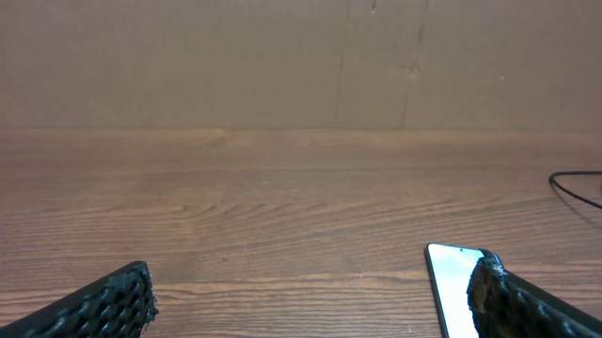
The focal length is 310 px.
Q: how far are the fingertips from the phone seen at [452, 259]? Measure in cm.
28.5
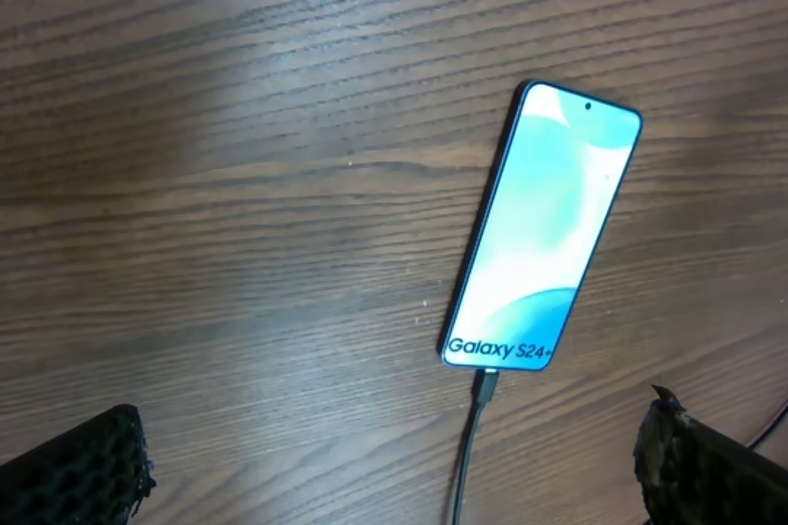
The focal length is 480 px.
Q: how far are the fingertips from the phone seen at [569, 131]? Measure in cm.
20.0
